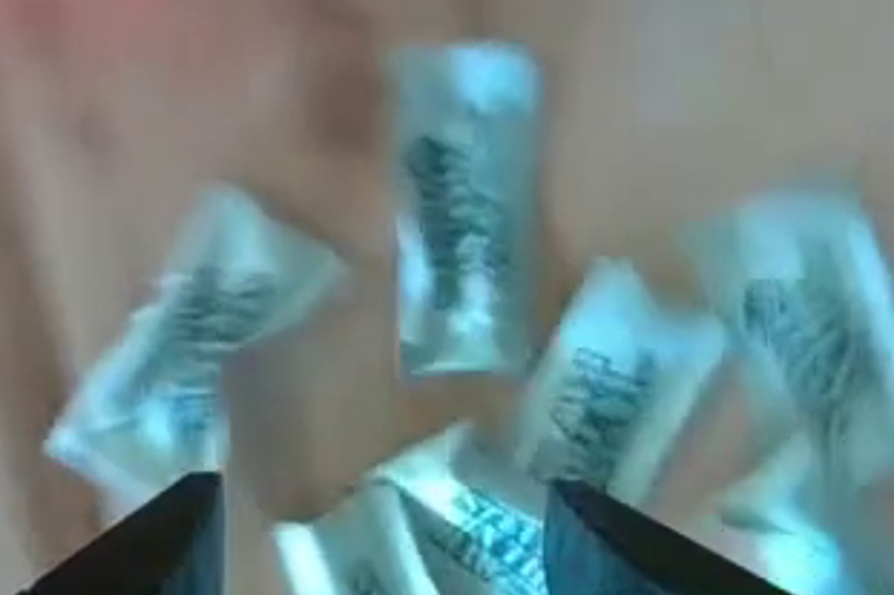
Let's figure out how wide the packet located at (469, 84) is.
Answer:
Somewhere near 0.026 m.
